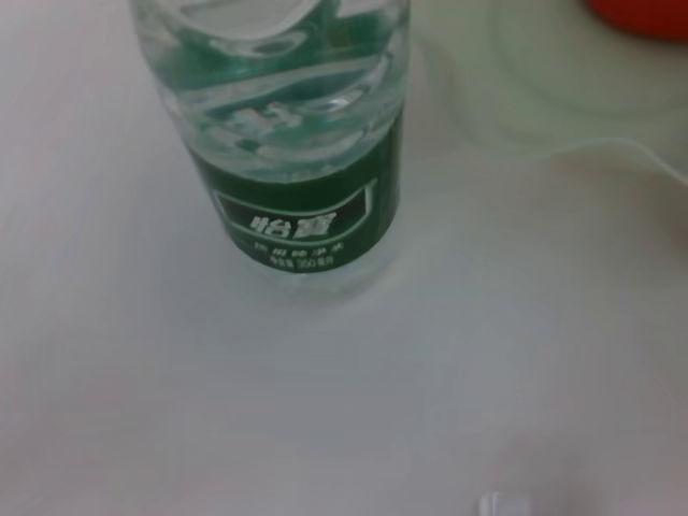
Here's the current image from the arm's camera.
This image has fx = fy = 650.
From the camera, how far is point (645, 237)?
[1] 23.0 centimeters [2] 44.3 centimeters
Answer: [1]
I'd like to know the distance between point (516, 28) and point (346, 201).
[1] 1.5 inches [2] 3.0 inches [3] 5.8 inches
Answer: [3]
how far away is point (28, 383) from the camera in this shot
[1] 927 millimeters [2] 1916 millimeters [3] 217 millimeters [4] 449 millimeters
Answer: [3]
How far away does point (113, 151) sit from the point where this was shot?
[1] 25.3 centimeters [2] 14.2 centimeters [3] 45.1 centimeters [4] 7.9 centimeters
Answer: [1]
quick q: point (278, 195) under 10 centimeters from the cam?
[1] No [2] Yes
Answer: [1]
